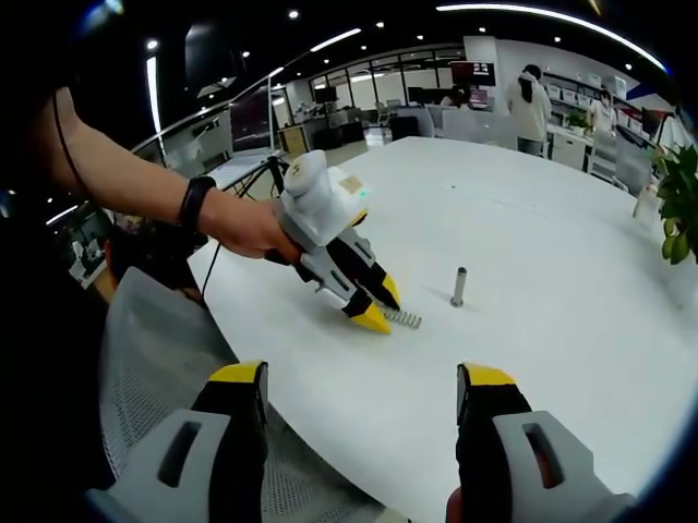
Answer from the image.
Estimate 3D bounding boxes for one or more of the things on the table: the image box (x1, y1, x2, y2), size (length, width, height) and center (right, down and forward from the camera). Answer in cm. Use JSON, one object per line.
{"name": "metal cylinder", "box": [450, 267, 467, 307], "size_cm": [1.4, 1.1, 5.6], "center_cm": [13.1, 3.3, 25.4]}

